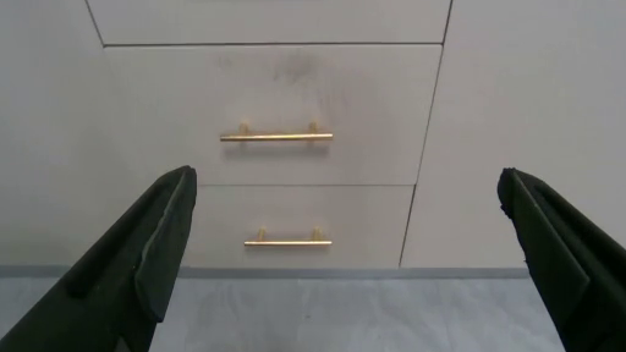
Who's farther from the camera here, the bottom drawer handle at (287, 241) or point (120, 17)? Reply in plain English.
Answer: The bottom drawer handle at (287, 241) is deeper.
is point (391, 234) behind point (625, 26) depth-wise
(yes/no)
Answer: Yes.
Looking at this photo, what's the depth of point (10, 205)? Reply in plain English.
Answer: It's about 67.4 centimeters away.
